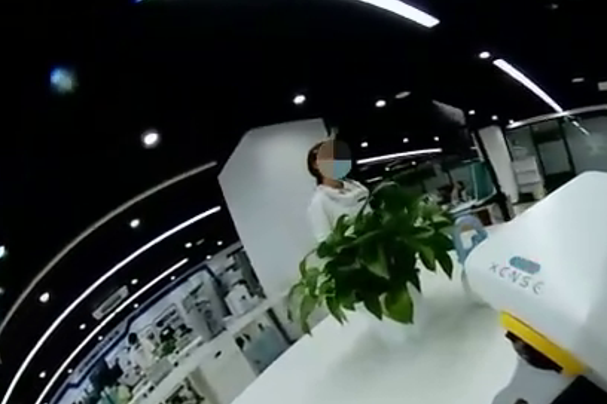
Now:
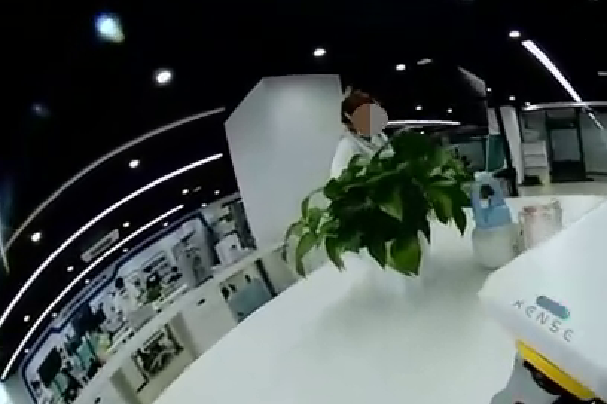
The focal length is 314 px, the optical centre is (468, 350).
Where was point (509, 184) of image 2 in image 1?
[501, 209]
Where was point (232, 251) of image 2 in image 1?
[242, 302]
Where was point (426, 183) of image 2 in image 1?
[408, 236]
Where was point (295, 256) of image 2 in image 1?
[300, 316]
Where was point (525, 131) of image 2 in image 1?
[514, 148]
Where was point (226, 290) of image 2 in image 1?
[241, 340]
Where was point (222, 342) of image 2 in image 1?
[244, 395]
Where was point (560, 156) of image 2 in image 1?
[550, 169]
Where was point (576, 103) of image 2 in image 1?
[557, 113]
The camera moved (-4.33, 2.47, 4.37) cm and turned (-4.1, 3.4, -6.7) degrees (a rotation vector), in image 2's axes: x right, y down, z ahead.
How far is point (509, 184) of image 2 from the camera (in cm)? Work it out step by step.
Same point in image 1: (501, 209)
Lens distortion: too large to triangulate
Depth by eye ≈ 176.4 cm
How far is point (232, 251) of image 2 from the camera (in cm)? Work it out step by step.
Same point in image 1: (242, 302)
Lens distortion: too large to triangulate
Depth by eye ≈ 229.8 cm
